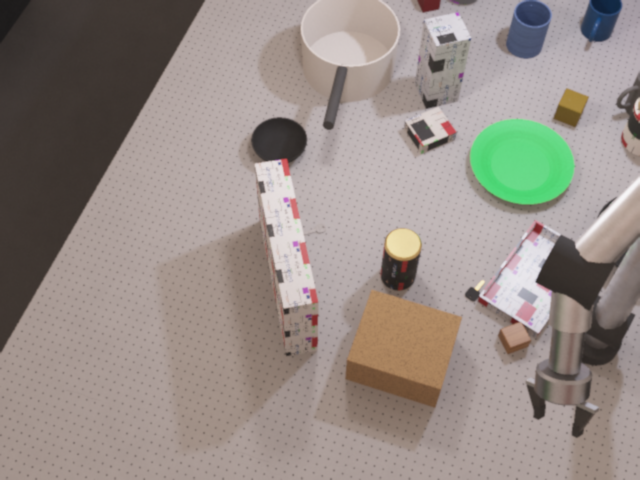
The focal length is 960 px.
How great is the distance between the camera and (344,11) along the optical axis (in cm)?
203.8

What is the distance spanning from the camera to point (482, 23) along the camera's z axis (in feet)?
6.923

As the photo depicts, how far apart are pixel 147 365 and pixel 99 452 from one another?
0.560 ft

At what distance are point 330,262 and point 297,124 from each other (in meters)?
0.307

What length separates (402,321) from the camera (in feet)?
5.409

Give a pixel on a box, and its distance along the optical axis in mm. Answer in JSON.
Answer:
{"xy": [287, 258], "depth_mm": 1587}

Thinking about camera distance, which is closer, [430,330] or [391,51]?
[430,330]

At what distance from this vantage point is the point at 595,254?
1150 millimetres

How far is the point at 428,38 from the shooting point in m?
1.857

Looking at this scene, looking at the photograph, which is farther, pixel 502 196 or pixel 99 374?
pixel 502 196

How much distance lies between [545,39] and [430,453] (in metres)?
0.971

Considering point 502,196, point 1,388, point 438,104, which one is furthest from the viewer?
point 438,104

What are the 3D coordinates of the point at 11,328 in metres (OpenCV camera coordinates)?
(-0.782, 0.224, 2.440)

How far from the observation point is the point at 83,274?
5.857 feet

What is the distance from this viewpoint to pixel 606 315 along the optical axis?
1582 millimetres

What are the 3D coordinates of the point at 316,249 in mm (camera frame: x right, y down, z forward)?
(-7, 18, 1817)

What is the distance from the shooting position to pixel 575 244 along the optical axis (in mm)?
1170

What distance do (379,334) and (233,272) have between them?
320 mm
